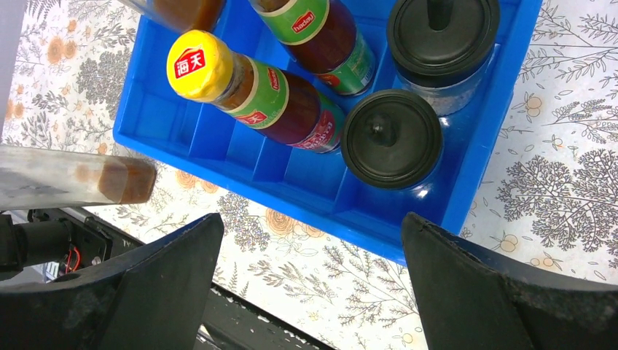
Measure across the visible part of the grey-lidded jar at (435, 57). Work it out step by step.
Actual span ≈ 5.5 cm
Endpoints: (393, 57), (490, 57)
Span in the image = 490 - 393 = 97 px
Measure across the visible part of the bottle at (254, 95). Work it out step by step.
Actual span ≈ 3.7 cm
Endpoints: (242, 122), (269, 65)
Span in the image = √((269 - 242)² + (122 - 65)²) = 63 px
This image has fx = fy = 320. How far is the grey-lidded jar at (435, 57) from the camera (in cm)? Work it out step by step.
Depth = focal length × actual span / span in the image = 320 × 5.5 / 97 = 18.1 cm
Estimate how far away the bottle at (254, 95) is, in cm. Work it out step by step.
Depth = focal length × actual span / span in the image = 320 × 3.7 / 63 = 18.8 cm
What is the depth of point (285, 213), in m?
0.250
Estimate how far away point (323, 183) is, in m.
0.323
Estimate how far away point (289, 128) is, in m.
0.216
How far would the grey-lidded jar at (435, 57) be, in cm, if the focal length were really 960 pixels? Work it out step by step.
Depth = focal length × actual span / span in the image = 960 × 5.5 / 97 = 54.4 cm
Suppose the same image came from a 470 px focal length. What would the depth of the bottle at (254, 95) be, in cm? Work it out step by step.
Depth = focal length × actual span / span in the image = 470 × 3.7 / 63 = 27.6 cm
